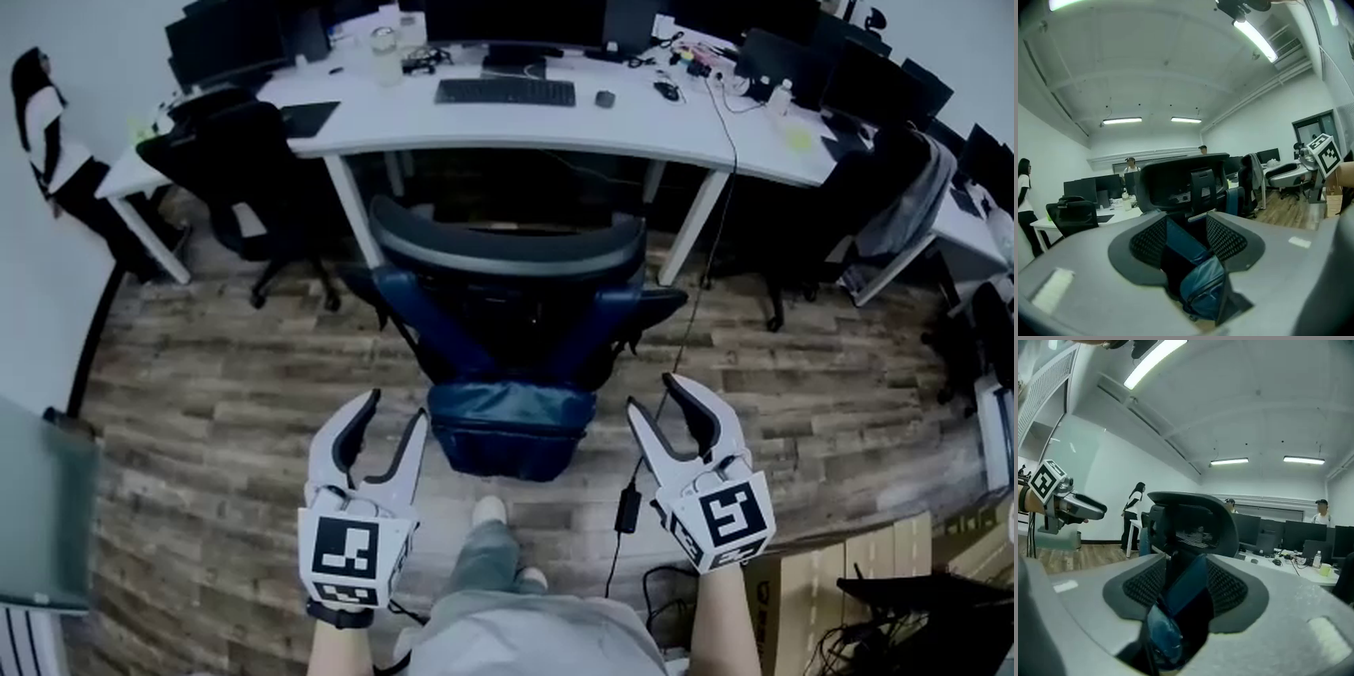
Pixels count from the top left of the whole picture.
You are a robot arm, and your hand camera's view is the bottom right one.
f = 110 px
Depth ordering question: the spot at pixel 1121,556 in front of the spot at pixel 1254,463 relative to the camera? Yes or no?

yes

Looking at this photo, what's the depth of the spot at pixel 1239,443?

about 8.4 feet

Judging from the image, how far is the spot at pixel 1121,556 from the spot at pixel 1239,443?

about 13.2 feet

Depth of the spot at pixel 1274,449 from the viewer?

about 7.3 feet

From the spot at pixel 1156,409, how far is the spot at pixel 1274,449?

about 10.6 feet

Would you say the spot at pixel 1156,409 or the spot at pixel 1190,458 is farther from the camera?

the spot at pixel 1190,458

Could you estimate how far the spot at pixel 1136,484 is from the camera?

about 8.1 feet

